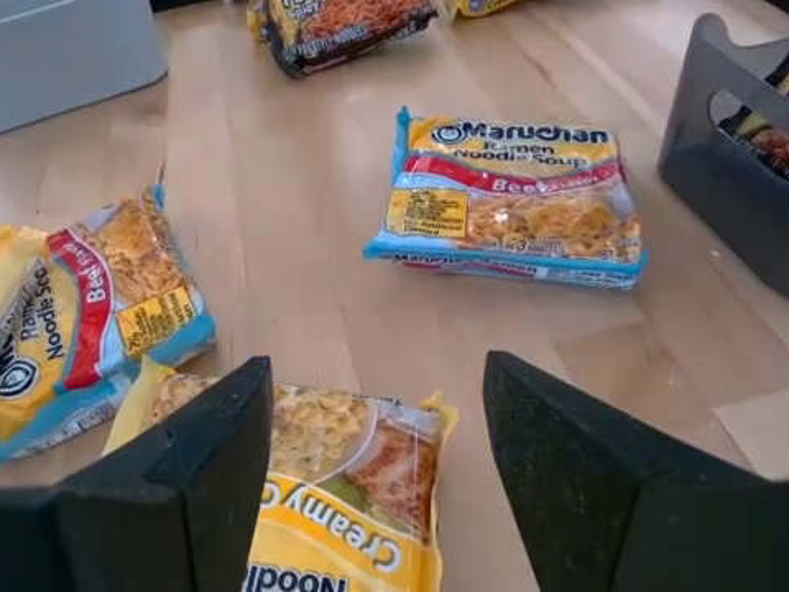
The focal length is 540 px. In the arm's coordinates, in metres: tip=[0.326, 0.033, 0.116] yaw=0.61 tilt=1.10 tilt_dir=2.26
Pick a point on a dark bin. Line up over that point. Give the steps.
Dark bin: at (773, 157)
Spot straight below the gripper: (403, 535)
Offset right in the picture ≈ 0.176 m
Offset up in the picture ≈ 0.142 m
Picture right, in the arm's axes = (cos(yaw), sin(yaw)) = (cos(0.61), sin(0.61)) = (0.820, 0.573)
Picture up, in the arm's axes = (-sin(yaw), cos(yaw)) = (-0.573, 0.820)
Move = offset right × picture right + offset up × picture up = 0.176 × (0.820, 0.573) + 0.142 × (-0.573, 0.820) = (0.063, 0.217) m
New position = tip + move = (0.326, 0.033) + (0.063, 0.217) = (0.389, 0.250) m
Length of the move = √(0.063² + 0.217²) = 0.226 m
Lined up to begin with (within 0.02 m)? 0.226 ≥ 0.02, so no
